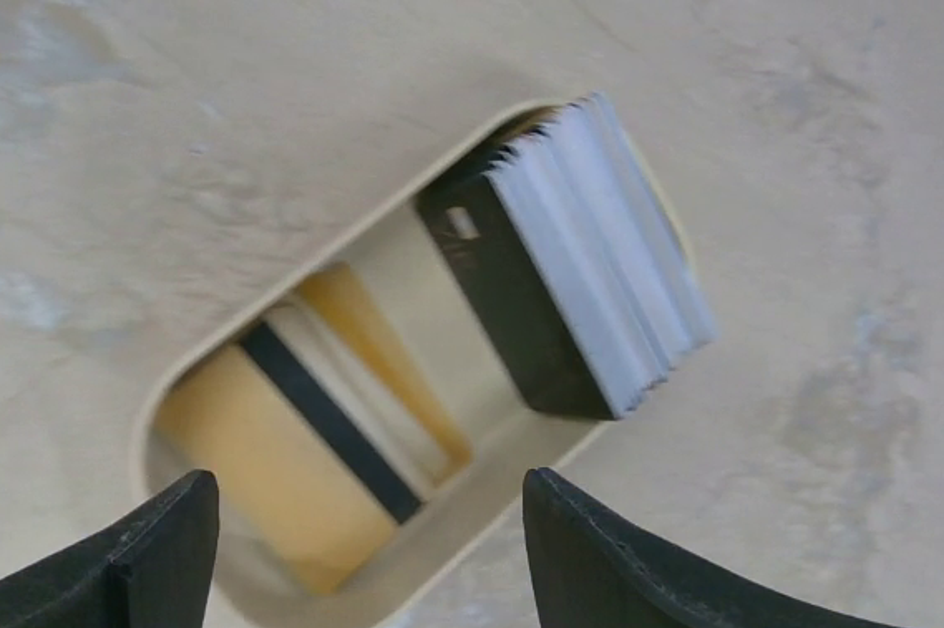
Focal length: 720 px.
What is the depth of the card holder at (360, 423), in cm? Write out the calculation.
True span ~ 10.3 cm
Edge pixels: (317, 261), (508, 505)
Span in the image = sqrt((508 - 317)**2 + (505 - 261)**2) = 310 px
Distance = focal length * true span / span in the image = 720 * 10.3 / 310 = 23.9 cm
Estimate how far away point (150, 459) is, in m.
0.23
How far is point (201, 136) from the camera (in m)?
0.23
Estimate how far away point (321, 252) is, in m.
0.24
